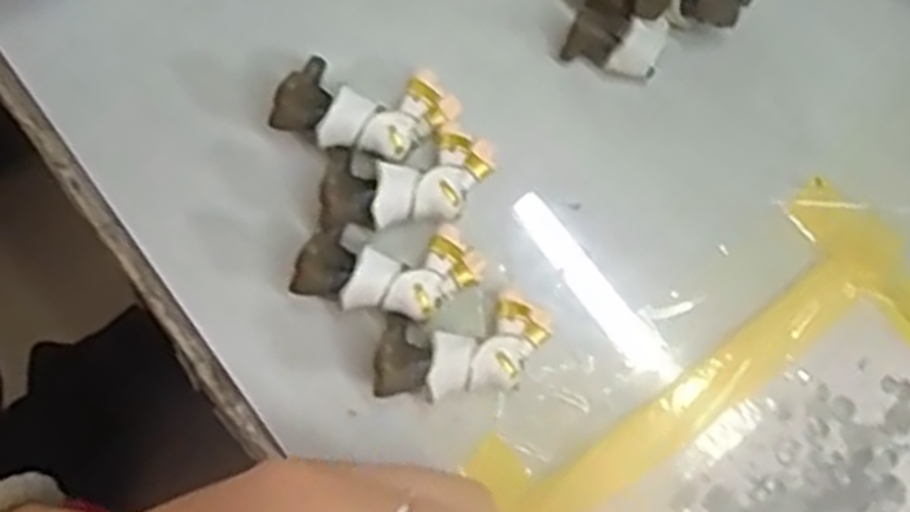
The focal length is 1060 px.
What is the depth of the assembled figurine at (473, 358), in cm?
28.7
